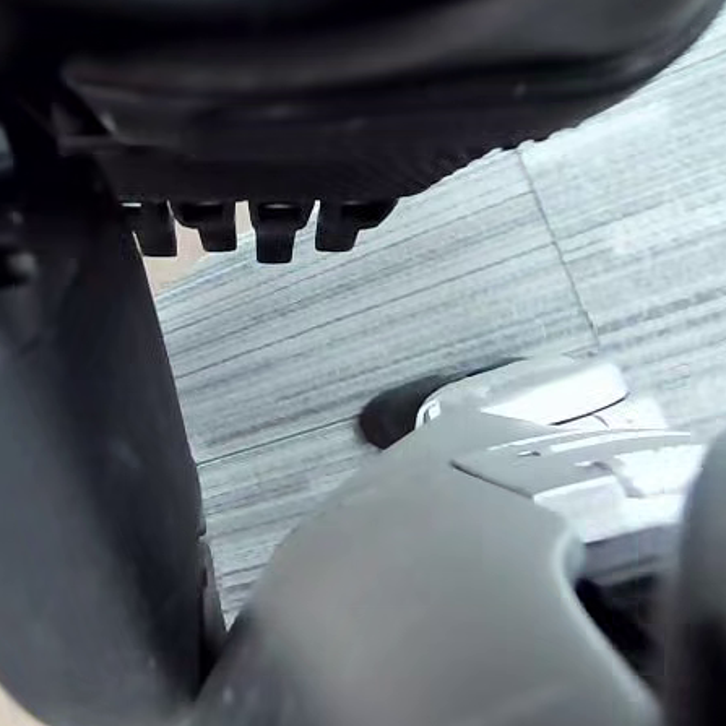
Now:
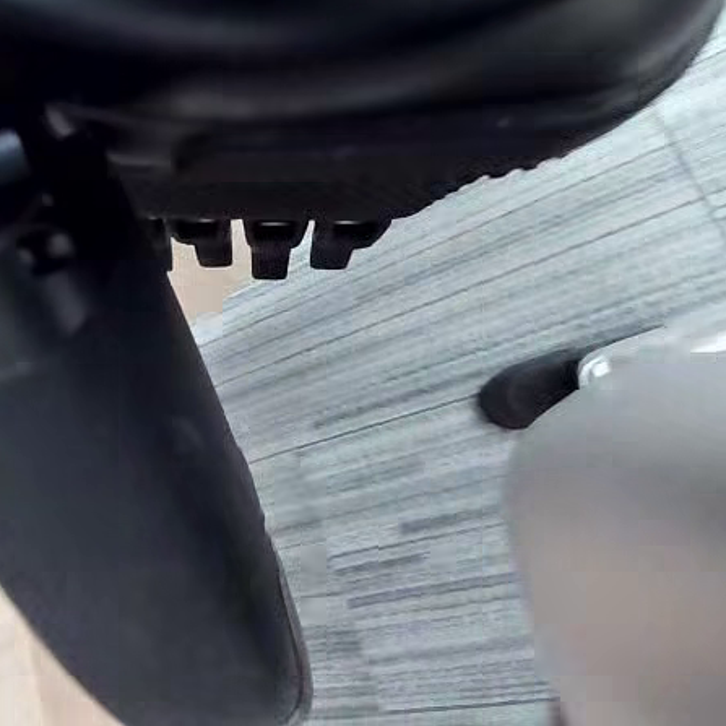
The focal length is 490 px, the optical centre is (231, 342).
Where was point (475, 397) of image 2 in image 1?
[356, 418]
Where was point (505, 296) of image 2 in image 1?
[387, 323]
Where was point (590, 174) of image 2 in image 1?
[463, 214]
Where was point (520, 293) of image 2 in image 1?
[399, 320]
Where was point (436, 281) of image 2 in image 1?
[326, 306]
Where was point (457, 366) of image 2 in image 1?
[343, 387]
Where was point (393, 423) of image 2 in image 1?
[283, 441]
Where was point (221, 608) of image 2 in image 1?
on the gripper
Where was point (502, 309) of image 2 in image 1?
[384, 335]
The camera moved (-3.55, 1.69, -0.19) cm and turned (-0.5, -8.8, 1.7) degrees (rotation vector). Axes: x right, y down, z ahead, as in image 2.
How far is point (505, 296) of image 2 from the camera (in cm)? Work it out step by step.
Same point in image 1: (387, 323)
Lens distortion: small
Without the rotation = (387, 323) rotated by (0.5, 8.8, -1.7) degrees = (474, 311)
Disparity in x = 474 - 505 = -31 px
Pixels from centre = 474 - 231 = 243 px
Depth = (focal length · move right - pixels from centre · move ahead) / disparity = (490 · (-3.55) - 243 · (-0.19)) / (-31) = (-1739.5 - (-46.17)) / (-31) = -1693.33 / (-31) = 54.6 cm
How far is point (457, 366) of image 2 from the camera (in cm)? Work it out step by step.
Same point in image 1: (343, 387)
Lens distortion: small
Without the rotation = (343, 387) rotated by (0.5, 8.8, -1.7) degrees = (427, 380)
Disparity in x = 427 - 457 = -30 px
Pixels from centre = 427 - 231 = 196 px
Depth = (focal length · move right - pixels from centre · move ahead) / disparity = (490 · (-3.55) - 196 · (-0.19)) / (-30) = (-1739.5 - (-37.24)) / (-30) = -1702.26 / (-30) = 56.7 cm
